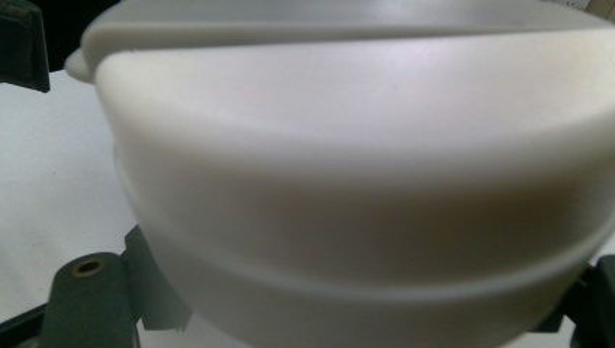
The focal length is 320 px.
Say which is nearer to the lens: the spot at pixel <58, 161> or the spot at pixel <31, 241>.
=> spot at pixel <31, 241>
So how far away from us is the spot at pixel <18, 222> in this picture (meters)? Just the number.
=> 0.169
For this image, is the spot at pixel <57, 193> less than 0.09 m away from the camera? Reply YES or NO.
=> NO
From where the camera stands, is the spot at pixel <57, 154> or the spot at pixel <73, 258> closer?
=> spot at pixel <73, 258>
